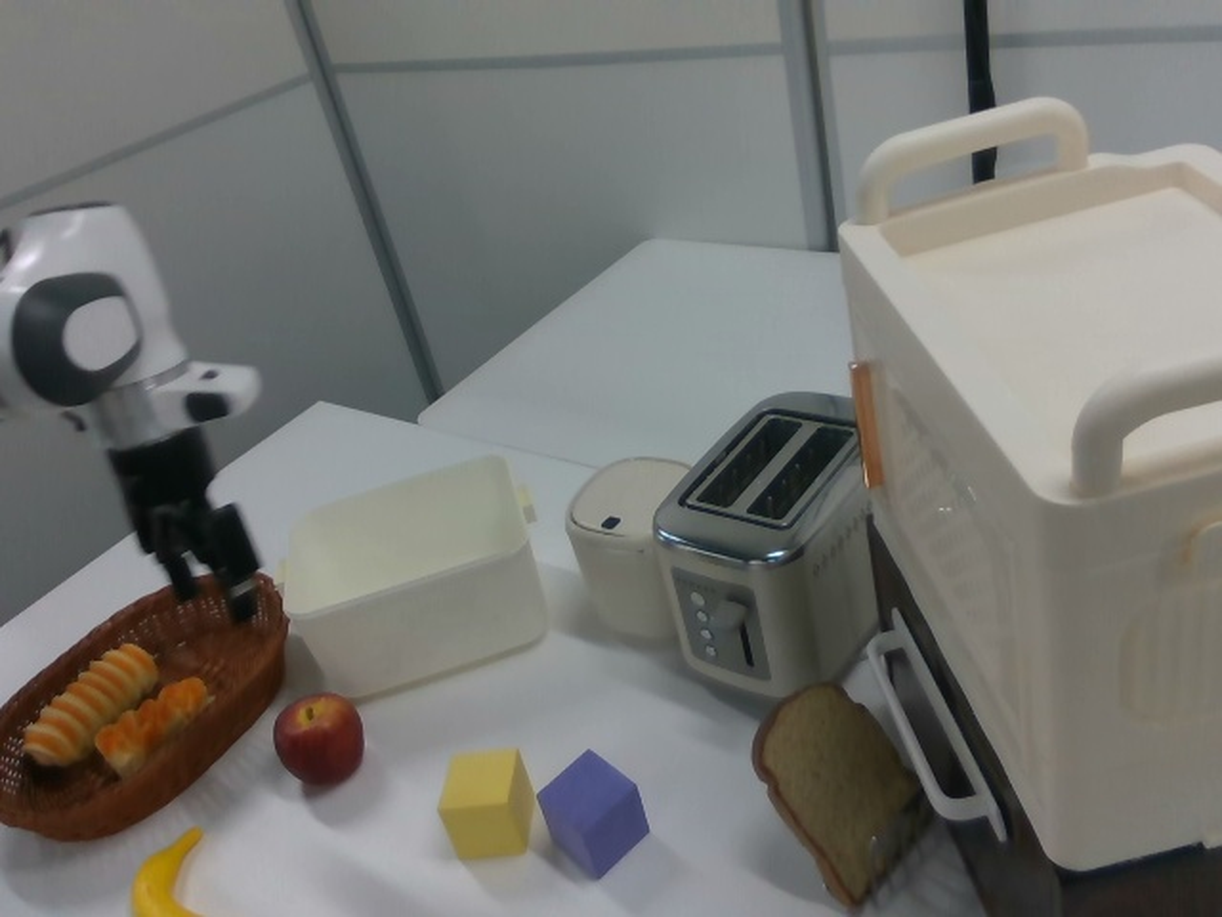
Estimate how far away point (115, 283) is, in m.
0.842
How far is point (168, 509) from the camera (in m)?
0.951
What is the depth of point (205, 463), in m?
0.938
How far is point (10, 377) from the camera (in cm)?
77.6
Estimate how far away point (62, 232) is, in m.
0.828
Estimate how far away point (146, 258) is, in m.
0.885
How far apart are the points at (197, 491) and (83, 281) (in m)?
0.195
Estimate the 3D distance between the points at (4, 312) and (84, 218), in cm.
10.5
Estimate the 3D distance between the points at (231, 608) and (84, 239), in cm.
31.2
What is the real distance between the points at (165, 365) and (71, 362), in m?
0.110
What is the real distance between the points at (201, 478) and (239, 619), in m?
0.122
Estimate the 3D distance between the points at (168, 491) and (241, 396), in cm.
9.8
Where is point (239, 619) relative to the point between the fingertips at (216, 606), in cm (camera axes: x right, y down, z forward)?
3.2, 0.6, -3.9
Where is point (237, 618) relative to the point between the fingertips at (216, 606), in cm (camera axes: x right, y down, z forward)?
3.1, 0.4, -4.0
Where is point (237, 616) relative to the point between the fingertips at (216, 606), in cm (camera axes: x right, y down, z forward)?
3.1, 0.3, -4.0
